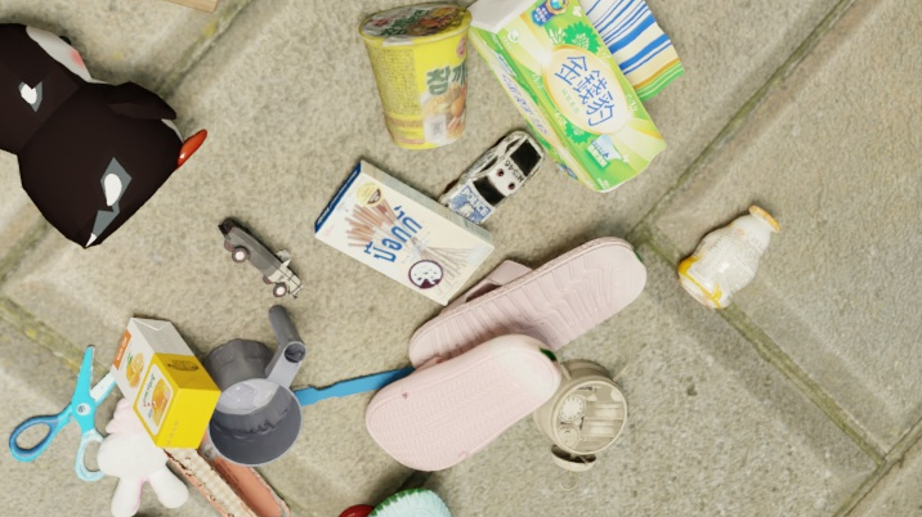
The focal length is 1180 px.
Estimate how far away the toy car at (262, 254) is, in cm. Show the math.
Edges: (220, 223), (299, 290)
Physical span across the line of sight ~ 9.4 cm
Span in the image = sqrt((299 - 220)**2 + (290 - 223)**2) = 104 px
Distance = focal length * physical span / span in the image = 1180 * 9.4 / 104 = 106.7 cm
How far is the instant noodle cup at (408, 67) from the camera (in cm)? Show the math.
Edges: (415, 4), (415, 149)
Physical span across the line of sight ~ 12.8 cm
Span in the image = 149 - 4 = 145 px
Distance = focal length * physical span / span in the image = 1180 * 12.8 / 145 = 104.2 cm
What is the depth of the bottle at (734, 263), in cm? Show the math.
Edges: (770, 214), (690, 296)
Physical span across the line of sight ~ 11.4 cm
Span in the image = sqrt((770 - 690)**2 + (296 - 214)**2) = 115 px
Distance = focal length * physical span / span in the image = 1180 * 11.4 / 115 = 117.0 cm
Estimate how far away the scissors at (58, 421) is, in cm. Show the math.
Edges: (90, 345), (91, 482)
Physical span across the line of sight ~ 12.4 cm
Span in the image = sqrt((91 - 90)**2 + (482 - 345)**2) = 137 px
Distance = focal length * physical span / span in the image = 1180 * 12.4 / 137 = 106.8 cm
